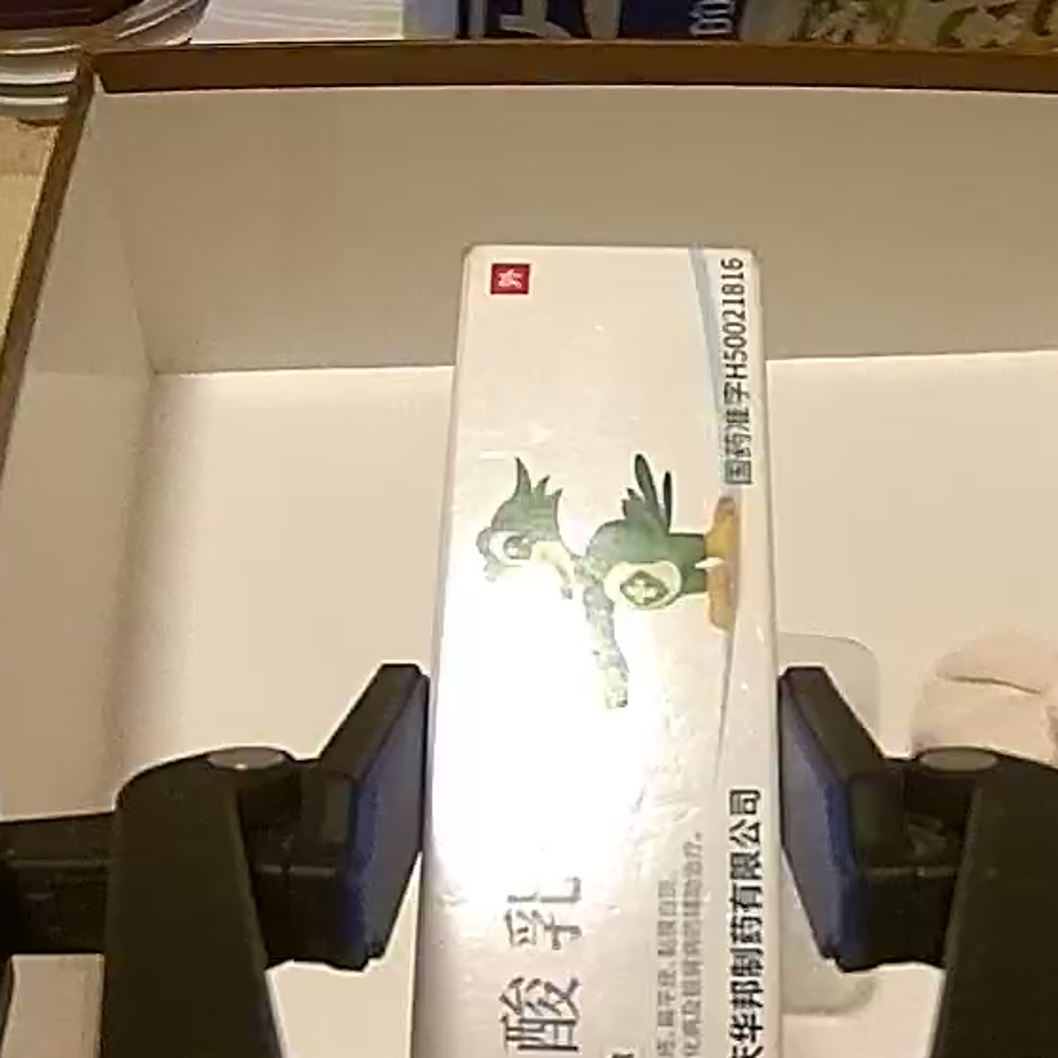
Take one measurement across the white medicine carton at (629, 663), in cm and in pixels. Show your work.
True size ≈ 3.6 cm
Edge pixels: (436, 661), (773, 666)
Size in the image = √((773 − 436)² + (666 − 661)²) = 337 px
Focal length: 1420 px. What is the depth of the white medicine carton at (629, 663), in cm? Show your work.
Distance = focal length × true size / size in the image = 1420 × 3.6 / 337 = 15.2 cm
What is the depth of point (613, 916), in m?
0.135
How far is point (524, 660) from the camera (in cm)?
15.0
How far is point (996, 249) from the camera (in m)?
0.404
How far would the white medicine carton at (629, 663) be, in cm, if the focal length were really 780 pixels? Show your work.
Distance = focal length × true size / size in the image = 780 × 3.6 / 337 = 8.3 cm
